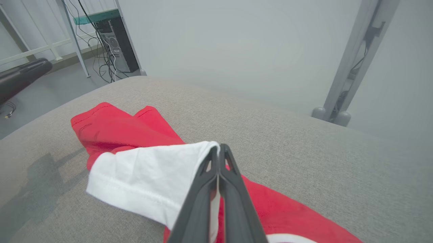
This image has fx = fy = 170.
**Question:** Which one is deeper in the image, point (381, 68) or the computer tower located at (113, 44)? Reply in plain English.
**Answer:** The farther one is the computer tower located at (113, 44).

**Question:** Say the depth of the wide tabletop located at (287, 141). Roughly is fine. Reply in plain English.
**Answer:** The wide tabletop located at (287, 141) sits about 277 millimetres away.

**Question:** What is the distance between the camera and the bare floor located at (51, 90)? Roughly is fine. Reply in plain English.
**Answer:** It's 1543 millimetres away.

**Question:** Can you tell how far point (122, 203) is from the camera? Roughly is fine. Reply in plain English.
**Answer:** Estimated at 125 millimetres.

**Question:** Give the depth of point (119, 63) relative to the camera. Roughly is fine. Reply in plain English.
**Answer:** About 1567 millimetres from the camera.

